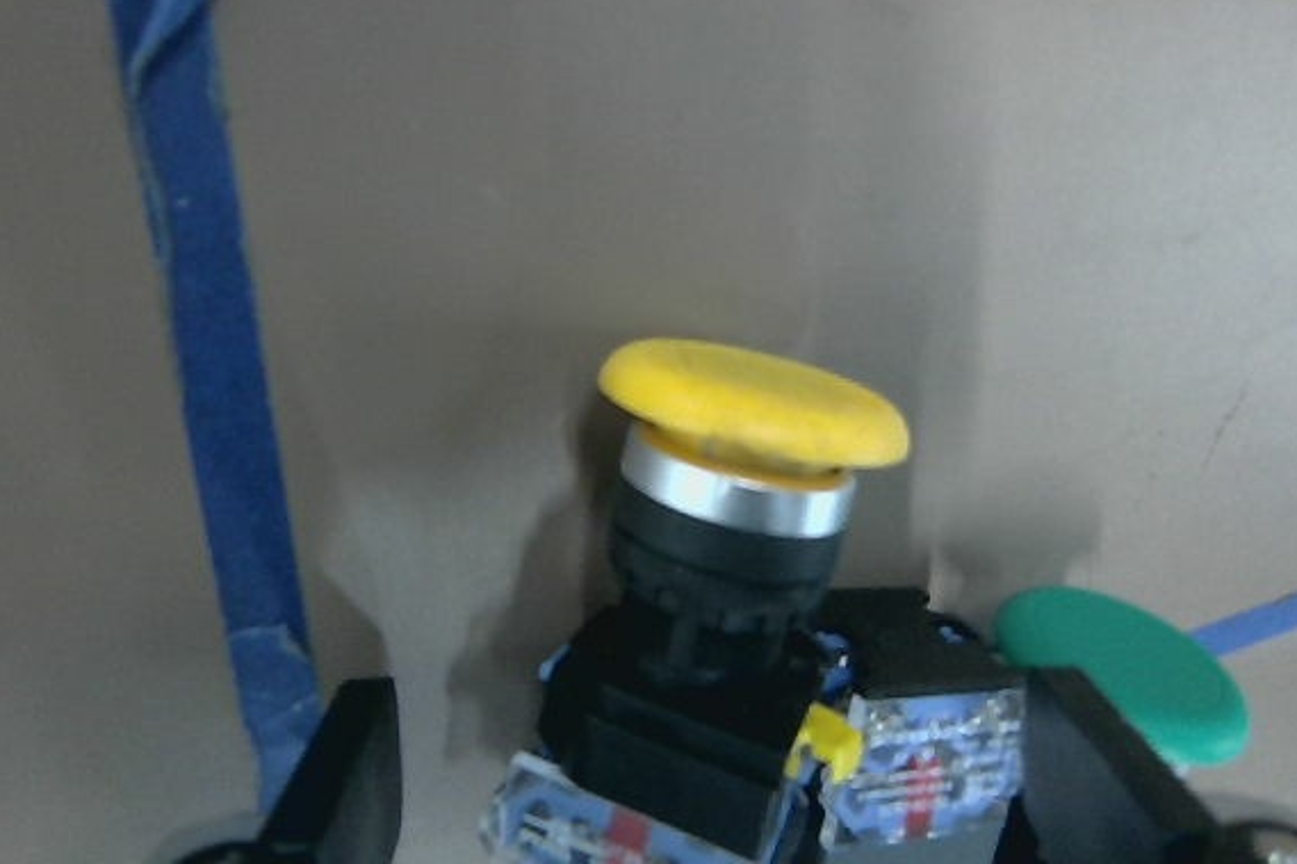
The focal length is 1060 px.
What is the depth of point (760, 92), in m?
0.14
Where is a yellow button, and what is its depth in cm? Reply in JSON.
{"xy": [739, 406], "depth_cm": 11.8}
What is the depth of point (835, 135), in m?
0.15
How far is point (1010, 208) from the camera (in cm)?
16.5
